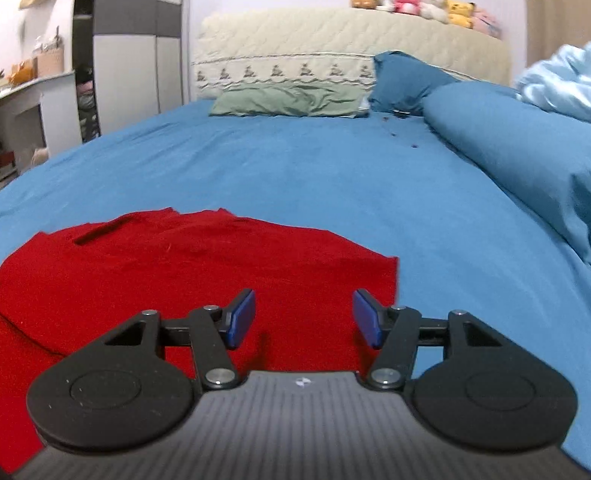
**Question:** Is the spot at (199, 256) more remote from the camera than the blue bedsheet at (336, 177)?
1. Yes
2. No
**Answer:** 2. No

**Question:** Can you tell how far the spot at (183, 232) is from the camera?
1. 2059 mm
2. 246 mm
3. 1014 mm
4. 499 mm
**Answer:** 2. 246 mm

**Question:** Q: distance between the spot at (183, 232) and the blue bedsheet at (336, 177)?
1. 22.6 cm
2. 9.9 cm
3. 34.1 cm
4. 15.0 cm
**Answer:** 1. 22.6 cm

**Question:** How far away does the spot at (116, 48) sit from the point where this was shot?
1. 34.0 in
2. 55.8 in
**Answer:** 1. 34.0 in

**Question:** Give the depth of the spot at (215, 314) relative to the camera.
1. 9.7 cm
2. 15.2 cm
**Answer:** 1. 9.7 cm

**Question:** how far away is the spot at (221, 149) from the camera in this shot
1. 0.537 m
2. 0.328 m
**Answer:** 1. 0.537 m

